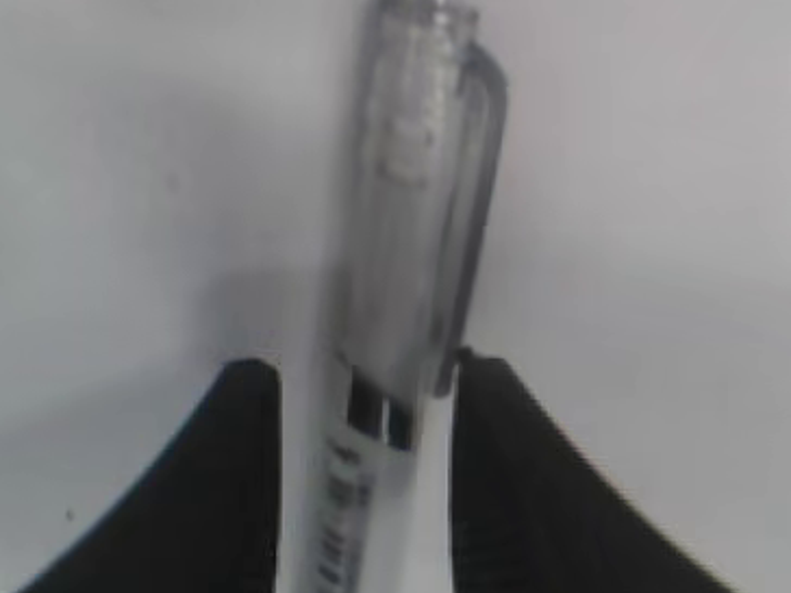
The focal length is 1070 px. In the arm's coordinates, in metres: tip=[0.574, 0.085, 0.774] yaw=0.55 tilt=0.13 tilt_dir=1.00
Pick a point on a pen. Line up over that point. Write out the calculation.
Pen: at (405, 255)
Where the gripper would land: (363, 412)
Offset right in the picture ≈ 0.005 m
Offset up in the picture ≈ 0.019 m
Picture right, in the arm's axes = (cos(yaw), sin(yaw)) = (cos(0.55), sin(0.55)) = (0.853, 0.523)
Picture up, in the arm's axes = (-sin(yaw), cos(yaw)) = (-0.523, 0.853)
Move = offset right × picture right + offset up × picture up = 0.005 × (0.853, 0.523) + 0.019 × (-0.523, 0.853) = (-0.006, 0.019) m
New position = tip + move = (0.574, 0.085) + (-0.006, 0.019) = (0.568, 0.104) m
Distance to move = √((-0.006)² + 0.019²) = 0.01992 m
Lined up before moving (within 0.02 m)? 0.01992 < 0.02, so yes
